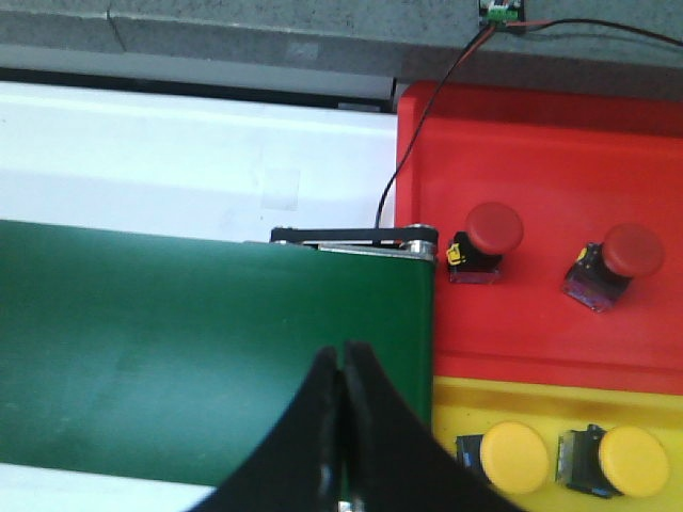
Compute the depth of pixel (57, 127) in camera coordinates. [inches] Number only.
18.2
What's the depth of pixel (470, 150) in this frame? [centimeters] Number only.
46.0
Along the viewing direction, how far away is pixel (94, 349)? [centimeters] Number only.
31.4
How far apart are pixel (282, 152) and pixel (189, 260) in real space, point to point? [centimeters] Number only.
15.8
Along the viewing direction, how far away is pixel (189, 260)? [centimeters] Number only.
33.8
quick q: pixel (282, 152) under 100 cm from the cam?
yes
